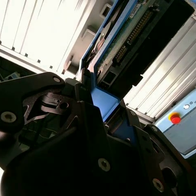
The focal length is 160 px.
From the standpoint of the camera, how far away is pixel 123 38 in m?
0.125

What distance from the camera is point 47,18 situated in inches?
16.21

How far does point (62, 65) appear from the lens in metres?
0.483

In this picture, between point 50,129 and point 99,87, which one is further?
point 50,129

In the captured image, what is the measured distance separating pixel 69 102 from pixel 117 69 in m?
0.044

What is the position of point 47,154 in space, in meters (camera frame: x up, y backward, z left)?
(-0.023, -0.065, 0.021)

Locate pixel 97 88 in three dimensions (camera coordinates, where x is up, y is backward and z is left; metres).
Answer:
(0.007, -0.126, 0.001)

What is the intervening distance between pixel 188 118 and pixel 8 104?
1.950 ft

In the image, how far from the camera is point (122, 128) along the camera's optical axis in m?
0.118

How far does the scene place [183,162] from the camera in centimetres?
10.3

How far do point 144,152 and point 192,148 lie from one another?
0.661 metres

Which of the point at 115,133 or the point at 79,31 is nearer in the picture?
the point at 115,133

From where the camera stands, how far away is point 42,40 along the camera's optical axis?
0.441 m

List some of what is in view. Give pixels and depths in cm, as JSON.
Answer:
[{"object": "disk", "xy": [127, 38], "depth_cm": 11.7}, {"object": "pale control pendant", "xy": [192, 122], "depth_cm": 56.3}]

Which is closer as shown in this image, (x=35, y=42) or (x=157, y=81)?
(x=35, y=42)

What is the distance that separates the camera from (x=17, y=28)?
0.422 meters

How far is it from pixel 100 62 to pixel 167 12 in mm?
69

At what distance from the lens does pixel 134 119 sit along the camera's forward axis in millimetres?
123
